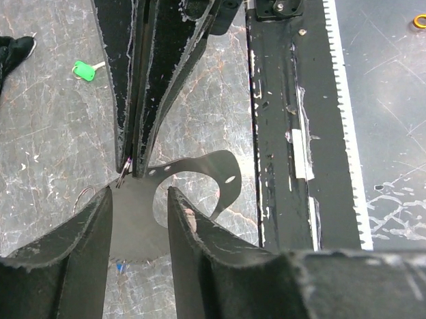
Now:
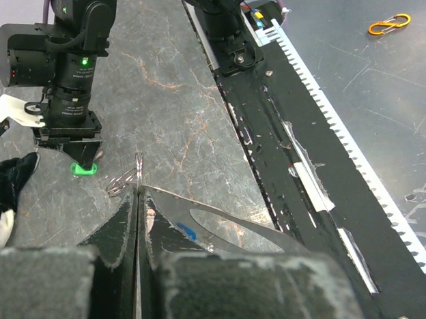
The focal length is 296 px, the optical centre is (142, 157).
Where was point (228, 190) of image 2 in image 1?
[223, 136]
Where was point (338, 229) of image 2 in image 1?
[309, 197]
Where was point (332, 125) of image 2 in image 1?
[340, 104]
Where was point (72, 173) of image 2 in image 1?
[73, 72]
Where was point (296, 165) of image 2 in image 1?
[294, 131]
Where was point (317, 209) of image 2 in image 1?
[298, 176]
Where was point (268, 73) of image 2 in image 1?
[301, 31]
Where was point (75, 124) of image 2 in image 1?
moved
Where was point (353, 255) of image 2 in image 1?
[313, 222]
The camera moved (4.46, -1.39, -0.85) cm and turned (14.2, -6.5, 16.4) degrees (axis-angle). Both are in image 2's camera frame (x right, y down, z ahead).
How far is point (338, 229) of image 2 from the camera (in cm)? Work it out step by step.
Same point in image 1: (309, 197)
Lens distortion: small
With the camera's turn undone = (309, 197) rotated by (-14.2, 6.5, -16.4) degrees = (382, 219)
Parallax in x = 382 - 338 = 44 px
Pixels from centre = 382 - 142 = 240 px
Depth = (focal length * move right - pixels from centre * move ahead) / parallax = (296 * 4.46 - 240 * (-0.85)) / 44 = (1320.16 - (-204)) / 44 = 1524.16 / 44 = 34.6 cm
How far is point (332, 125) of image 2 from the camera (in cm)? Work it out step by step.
Same point in image 1: (340, 104)
Lens distortion: small
With the camera's turn undone = (340, 104) rotated by (-14.2, 6.5, -16.4) degrees = (369, 115)
Parallax in x = 369 - 332 = 37 px
Pixels from centre = 369 - 142 = 227 px
Depth = (focal length * move right - pixels from centre * move ahead) / parallax = (296 * 4.46 - 227 * (-0.85)) / 37 = (1320.16 - (-192.95)) / 37 = 1513.11 / 37 = 40.9 cm
